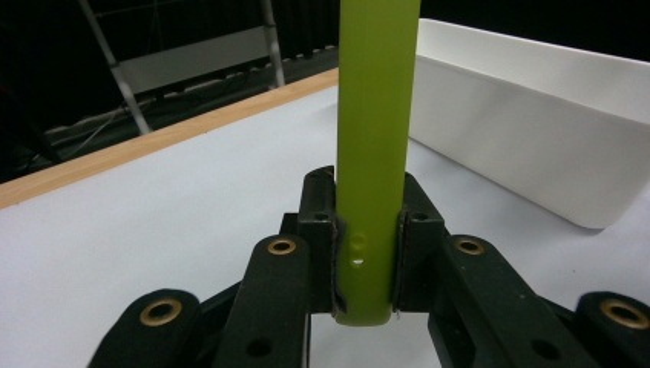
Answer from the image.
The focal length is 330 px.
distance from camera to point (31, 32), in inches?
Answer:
60.5 inches
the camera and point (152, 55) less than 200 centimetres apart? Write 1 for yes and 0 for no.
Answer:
1
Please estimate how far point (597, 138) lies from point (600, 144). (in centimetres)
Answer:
0.5 centimetres
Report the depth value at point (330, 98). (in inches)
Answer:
18.0 inches
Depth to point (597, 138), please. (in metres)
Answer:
0.209 metres
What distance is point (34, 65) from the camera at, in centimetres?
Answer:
160.7 centimetres
